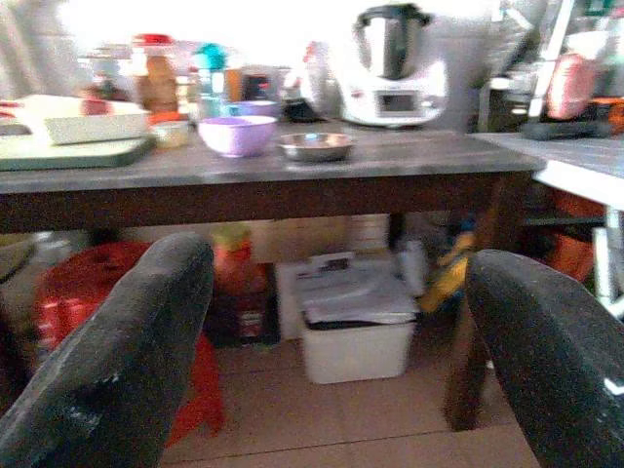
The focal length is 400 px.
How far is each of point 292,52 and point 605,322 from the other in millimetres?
1282

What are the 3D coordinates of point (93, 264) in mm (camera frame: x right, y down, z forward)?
(-506, 70, 892)

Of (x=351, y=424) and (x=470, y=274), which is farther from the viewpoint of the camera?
(x=351, y=424)

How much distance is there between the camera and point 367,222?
1.246m

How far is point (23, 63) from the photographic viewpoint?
1.094 meters

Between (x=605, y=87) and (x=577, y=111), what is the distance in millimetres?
158

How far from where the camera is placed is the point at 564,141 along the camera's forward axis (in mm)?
874

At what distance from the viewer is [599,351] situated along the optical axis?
61 mm

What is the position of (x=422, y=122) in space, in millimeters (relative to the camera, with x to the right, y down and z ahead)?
(269, -282, 999)

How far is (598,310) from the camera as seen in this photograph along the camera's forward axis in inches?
2.74

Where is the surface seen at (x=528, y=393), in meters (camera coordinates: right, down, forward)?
(0.040, 0.030, 0.074)

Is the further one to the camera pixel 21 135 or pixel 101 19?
pixel 101 19

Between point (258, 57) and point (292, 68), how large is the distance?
113 mm

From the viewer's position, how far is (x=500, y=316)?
0.281ft

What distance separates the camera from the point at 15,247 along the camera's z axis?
108.8 centimetres

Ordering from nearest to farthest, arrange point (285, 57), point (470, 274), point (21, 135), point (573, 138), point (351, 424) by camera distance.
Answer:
point (470, 274) → point (21, 135) → point (573, 138) → point (351, 424) → point (285, 57)

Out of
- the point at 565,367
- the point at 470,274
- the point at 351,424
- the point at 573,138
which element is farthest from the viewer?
the point at 351,424

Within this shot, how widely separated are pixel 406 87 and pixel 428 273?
1.877ft

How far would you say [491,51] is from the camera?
114.1 cm

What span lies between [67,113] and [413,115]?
0.773 metres

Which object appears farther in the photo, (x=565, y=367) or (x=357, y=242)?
(x=357, y=242)

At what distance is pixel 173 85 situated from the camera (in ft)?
3.633

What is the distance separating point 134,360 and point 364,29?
1.150 meters
